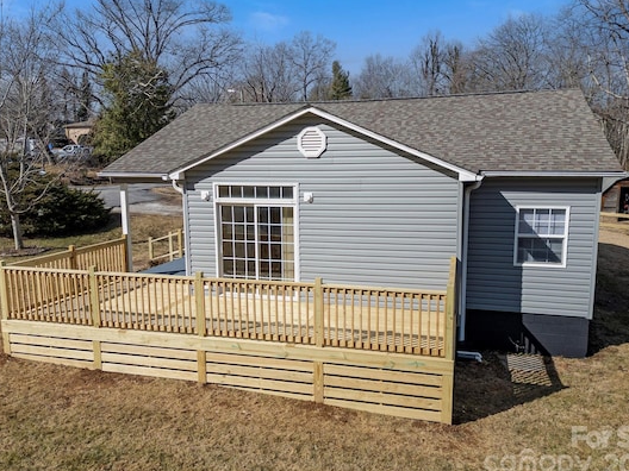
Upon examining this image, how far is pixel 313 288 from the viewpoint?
6838mm

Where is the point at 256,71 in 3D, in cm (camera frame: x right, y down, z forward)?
(-604, -1711, 5144)

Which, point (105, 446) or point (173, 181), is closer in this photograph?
point (105, 446)

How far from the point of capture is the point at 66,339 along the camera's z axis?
8054mm

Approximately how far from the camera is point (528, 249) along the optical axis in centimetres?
917

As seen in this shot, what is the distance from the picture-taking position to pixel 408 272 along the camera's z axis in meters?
8.82

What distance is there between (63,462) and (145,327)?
236 cm

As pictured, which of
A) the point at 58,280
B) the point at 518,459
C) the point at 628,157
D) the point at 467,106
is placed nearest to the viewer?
the point at 518,459

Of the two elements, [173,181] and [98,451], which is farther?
[173,181]

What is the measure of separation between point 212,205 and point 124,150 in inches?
870

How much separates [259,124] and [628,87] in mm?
30608

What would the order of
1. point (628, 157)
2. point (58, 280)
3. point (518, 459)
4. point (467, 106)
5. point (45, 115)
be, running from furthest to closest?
point (628, 157) > point (45, 115) > point (467, 106) > point (58, 280) > point (518, 459)

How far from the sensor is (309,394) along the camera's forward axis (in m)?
7.02

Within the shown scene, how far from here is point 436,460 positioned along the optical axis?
5687mm

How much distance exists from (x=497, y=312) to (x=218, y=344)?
5365mm

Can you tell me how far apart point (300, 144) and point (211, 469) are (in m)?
5.53

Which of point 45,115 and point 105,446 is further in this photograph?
point 45,115

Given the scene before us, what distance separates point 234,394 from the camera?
7251 mm

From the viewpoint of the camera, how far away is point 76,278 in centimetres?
816

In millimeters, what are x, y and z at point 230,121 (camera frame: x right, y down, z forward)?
(-2202, -2982, 12887)

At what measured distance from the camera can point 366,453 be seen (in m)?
5.83

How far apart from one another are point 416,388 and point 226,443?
255cm

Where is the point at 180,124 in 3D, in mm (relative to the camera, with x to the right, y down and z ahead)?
(-3587, -2980, 13150)
